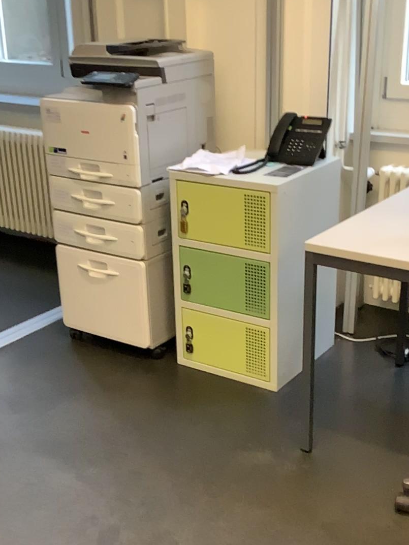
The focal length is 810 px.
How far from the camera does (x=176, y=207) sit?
3160 mm

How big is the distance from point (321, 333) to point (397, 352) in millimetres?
354

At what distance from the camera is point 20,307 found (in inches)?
154

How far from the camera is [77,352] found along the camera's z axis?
345cm

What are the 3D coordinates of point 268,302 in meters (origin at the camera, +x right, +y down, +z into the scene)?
(0.23, 0.11, 2.94)

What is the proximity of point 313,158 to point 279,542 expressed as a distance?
4.81ft

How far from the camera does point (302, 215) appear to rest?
9.72ft

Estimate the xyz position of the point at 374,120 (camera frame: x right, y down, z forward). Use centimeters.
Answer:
(76, -68, 364)

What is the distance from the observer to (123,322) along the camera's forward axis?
3.37 m

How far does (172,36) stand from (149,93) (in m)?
0.63

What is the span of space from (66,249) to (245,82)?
1.02 m

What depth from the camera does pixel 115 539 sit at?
228 cm

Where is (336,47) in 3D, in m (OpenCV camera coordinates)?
(0.52, -0.89, 3.22)

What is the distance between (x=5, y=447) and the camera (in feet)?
9.01

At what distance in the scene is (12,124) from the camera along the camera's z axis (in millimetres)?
4661

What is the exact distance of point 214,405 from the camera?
9.77 feet

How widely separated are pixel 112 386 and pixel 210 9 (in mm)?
1614
